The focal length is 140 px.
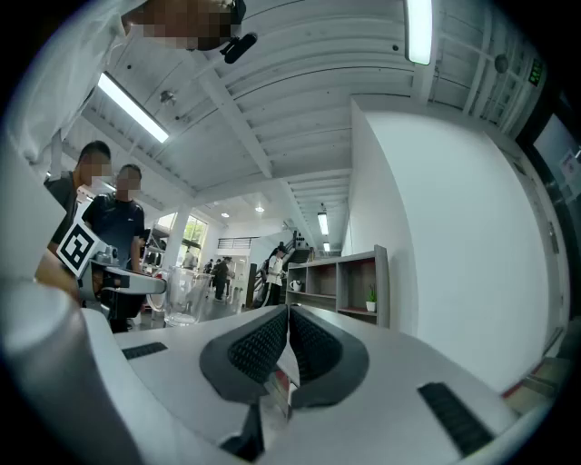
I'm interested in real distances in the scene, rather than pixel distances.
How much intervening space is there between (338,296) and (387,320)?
28.8cm

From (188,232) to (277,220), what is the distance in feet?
10.449

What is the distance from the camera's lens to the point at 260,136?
1641mm

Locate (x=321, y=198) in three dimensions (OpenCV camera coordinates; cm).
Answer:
(67.2, -77.2, 294.9)

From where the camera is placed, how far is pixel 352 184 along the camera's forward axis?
2049 mm

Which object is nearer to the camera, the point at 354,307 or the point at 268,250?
the point at 354,307

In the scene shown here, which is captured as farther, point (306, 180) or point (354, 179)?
point (306, 180)

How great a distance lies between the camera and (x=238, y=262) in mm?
4202

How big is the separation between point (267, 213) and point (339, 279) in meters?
3.523

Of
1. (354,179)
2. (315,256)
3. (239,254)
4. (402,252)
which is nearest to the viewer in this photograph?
(402,252)

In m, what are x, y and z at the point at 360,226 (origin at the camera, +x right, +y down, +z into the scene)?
(0.858, -0.082, 1.589)

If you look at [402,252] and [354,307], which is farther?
[354,307]

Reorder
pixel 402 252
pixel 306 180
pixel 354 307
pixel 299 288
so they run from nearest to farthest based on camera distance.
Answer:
pixel 402 252 → pixel 354 307 → pixel 299 288 → pixel 306 180

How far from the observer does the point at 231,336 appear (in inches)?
2.37

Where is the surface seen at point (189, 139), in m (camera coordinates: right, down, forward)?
(-1.564, -1.436, 1.560)

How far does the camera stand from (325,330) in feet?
0.232

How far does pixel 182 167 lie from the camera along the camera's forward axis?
6.878 ft

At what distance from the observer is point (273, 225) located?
14.331 feet

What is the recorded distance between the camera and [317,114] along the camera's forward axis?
1319mm

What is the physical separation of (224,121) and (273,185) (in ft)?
4.043

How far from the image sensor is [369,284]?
694mm

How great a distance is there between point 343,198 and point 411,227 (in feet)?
8.504

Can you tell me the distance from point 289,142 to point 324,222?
76.87 inches
